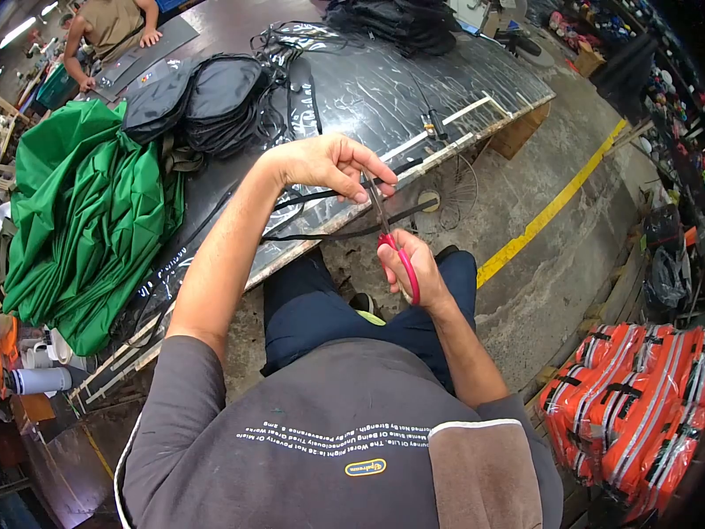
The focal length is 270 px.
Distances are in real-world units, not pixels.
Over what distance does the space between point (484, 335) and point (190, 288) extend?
4.327 feet

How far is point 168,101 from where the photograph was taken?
38.6 centimetres

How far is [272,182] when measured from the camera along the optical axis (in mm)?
321

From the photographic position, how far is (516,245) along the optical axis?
1315mm

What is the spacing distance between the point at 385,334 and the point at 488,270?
38.17 inches

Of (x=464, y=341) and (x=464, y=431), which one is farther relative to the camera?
(x=464, y=341)

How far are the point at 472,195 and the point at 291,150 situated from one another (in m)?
1.264

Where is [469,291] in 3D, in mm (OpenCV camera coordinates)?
(298, 68, 641)

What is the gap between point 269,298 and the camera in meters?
0.586

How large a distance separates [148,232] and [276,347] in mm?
362

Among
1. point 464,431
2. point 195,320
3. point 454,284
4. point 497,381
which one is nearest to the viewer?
point 464,431

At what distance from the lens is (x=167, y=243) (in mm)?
524

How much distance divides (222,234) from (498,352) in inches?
53.72

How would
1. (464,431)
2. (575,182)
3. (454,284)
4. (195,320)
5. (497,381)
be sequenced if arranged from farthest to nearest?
(575,182)
(454,284)
(497,381)
(195,320)
(464,431)

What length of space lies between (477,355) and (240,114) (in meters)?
0.639

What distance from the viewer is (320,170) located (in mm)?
314

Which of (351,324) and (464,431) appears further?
(351,324)

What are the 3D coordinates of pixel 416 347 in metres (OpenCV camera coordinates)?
(0.133, 0.167, 0.525)

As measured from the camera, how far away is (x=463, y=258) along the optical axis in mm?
714

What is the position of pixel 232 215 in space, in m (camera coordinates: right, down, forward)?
(-0.147, -0.062, 0.308)

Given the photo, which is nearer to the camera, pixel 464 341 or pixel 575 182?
pixel 464 341

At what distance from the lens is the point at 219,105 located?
1.511ft

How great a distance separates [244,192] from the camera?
1.006ft
